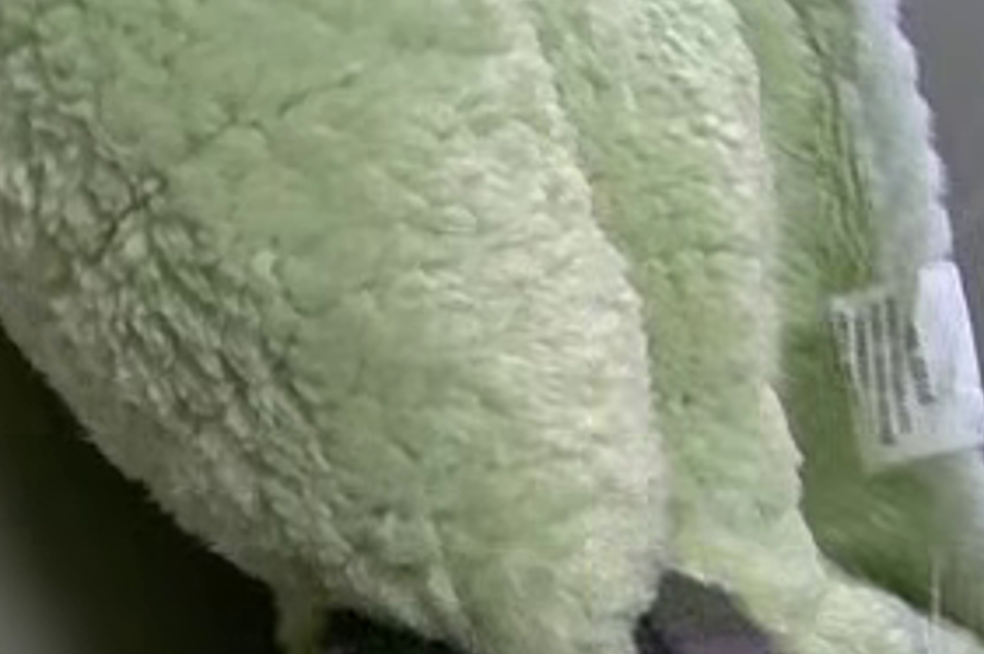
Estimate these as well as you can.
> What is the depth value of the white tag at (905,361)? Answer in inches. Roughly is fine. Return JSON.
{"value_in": 5}
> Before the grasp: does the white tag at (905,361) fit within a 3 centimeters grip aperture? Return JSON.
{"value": true}
